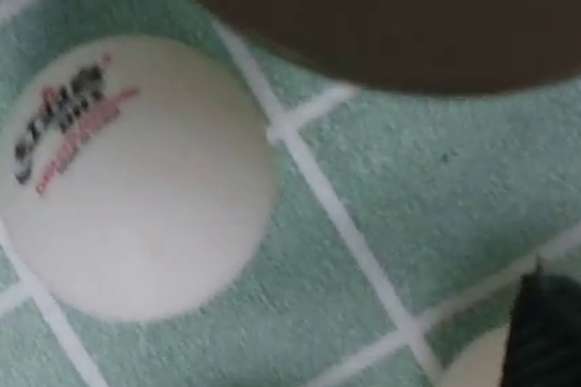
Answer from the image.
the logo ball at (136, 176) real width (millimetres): 39
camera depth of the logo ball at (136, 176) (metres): 0.159
